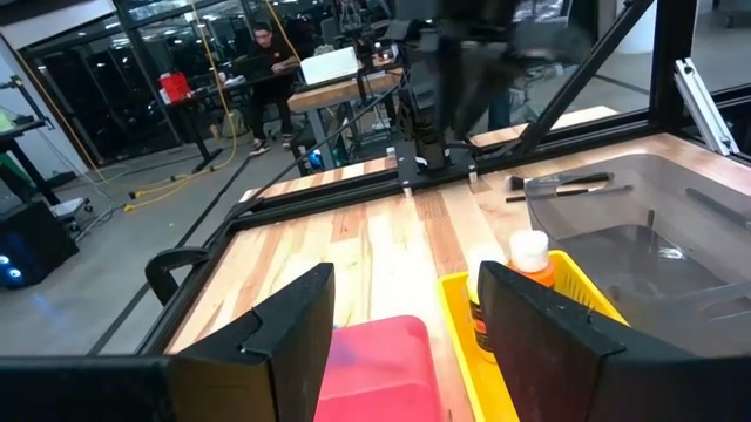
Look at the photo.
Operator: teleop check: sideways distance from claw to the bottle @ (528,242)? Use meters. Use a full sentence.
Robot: I need to move sideways to line up with the bottle @ (528,242), and the move is 0.100 m to the right.
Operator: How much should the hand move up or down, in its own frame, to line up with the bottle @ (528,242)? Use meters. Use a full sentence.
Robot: The TCP, moving up or down in the end effector's frame to center on the bottle @ (528,242), needs to go 0.059 m down.
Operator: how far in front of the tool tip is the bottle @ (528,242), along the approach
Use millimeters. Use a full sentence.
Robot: The along-axis distance from the fingertips to the bottle @ (528,242) works out to 159 mm.
